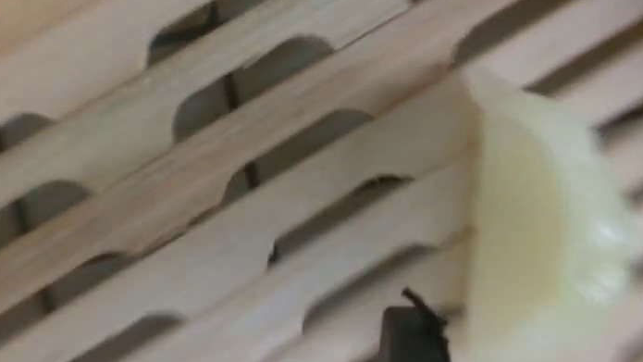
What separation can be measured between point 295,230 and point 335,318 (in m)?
0.018

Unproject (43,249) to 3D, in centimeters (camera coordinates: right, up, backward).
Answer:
(-4.8, -1.2, -14.3)

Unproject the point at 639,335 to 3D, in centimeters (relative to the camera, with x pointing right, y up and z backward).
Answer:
(6.0, -2.9, -16.5)

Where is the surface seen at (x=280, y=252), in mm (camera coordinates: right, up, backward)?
(-7, -13, -151)

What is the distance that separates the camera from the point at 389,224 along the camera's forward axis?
0.154 m

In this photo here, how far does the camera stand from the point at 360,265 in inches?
6.03

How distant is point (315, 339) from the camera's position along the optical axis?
152mm

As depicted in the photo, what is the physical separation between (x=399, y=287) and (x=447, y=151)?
0.087 ft

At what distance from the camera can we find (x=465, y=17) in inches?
6.14

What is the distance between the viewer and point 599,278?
139 mm

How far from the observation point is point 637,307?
0.164m

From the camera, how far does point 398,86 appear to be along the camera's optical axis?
15.4cm

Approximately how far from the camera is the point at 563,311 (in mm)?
141

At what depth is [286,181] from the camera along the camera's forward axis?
0.493ft
